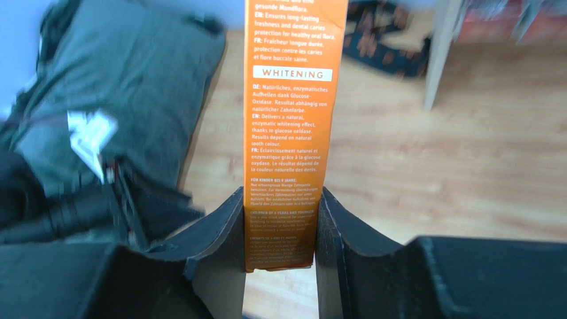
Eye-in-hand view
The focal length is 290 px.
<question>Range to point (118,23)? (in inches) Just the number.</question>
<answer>25.0</answer>
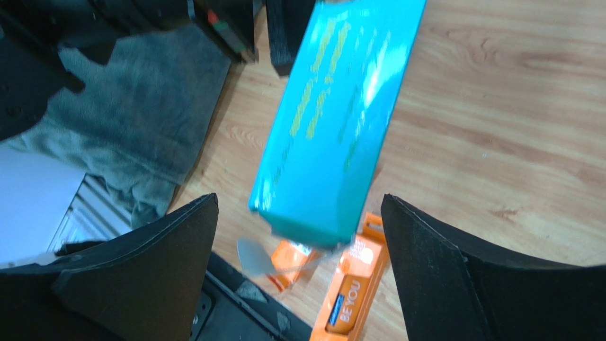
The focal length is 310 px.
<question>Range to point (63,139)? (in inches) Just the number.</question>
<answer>15.3</answer>
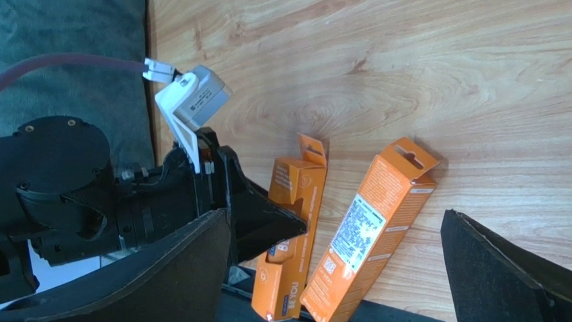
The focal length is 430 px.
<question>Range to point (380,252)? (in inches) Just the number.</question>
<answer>13.1</answer>
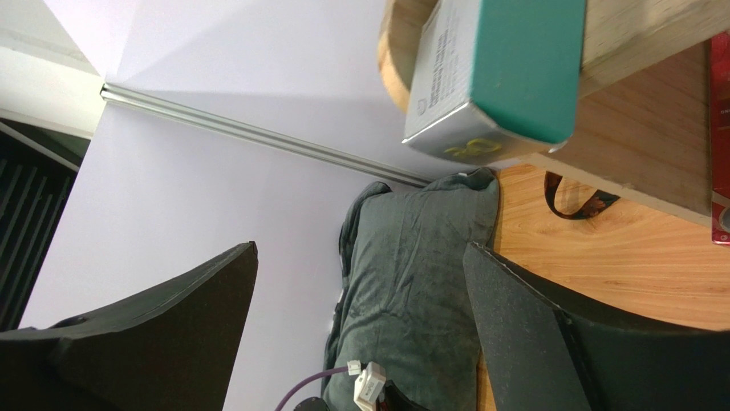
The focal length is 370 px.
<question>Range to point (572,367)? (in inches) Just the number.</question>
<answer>2.7</answer>
